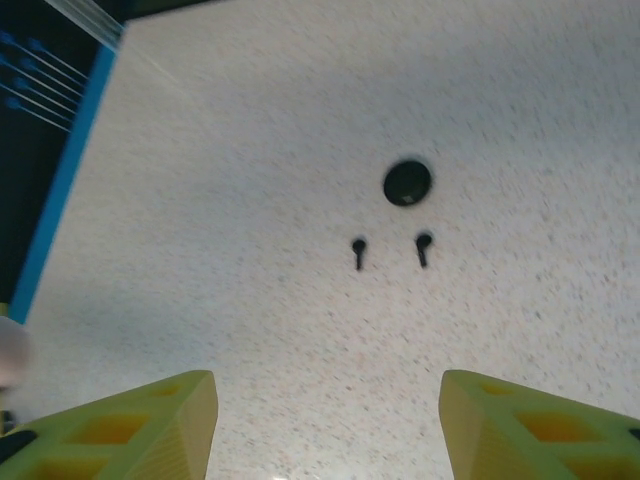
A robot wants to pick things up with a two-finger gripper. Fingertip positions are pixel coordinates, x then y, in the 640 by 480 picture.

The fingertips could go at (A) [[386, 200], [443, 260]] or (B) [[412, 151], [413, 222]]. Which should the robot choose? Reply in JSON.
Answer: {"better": "B", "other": "finger_hits_object"}

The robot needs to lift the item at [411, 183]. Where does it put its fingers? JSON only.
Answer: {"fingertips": [[378, 204], [439, 168]]}

